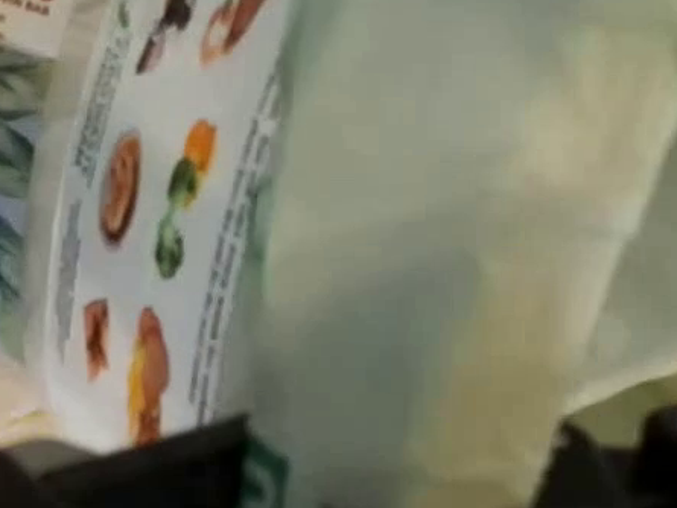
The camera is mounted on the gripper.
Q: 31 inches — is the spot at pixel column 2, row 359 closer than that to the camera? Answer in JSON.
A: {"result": true}
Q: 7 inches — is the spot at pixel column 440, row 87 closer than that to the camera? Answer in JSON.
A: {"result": true}
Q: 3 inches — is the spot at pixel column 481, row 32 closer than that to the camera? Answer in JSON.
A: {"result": false}
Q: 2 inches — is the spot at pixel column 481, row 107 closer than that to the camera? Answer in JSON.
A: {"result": false}
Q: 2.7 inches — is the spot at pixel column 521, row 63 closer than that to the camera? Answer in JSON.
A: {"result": false}
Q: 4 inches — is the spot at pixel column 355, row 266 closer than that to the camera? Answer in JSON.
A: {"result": false}
